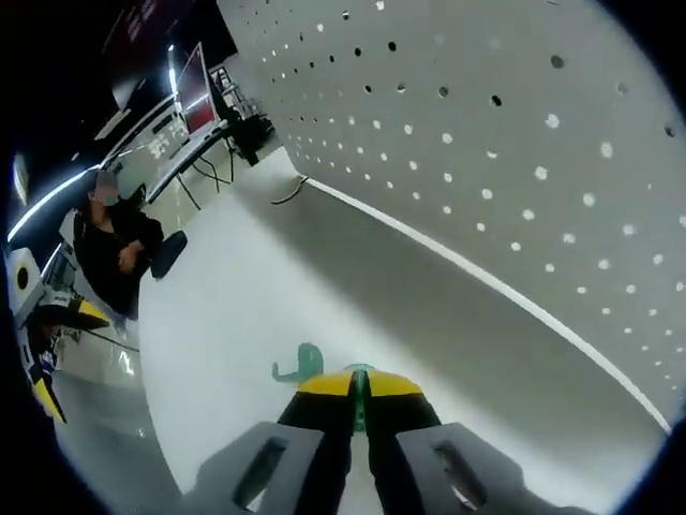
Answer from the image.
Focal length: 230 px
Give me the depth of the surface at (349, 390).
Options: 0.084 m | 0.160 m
0.084 m
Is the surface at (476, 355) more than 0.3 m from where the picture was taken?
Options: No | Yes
No
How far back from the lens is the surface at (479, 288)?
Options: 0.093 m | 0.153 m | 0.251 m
0.153 m
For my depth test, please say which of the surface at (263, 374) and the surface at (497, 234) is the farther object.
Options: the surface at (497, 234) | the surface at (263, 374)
the surface at (263, 374)
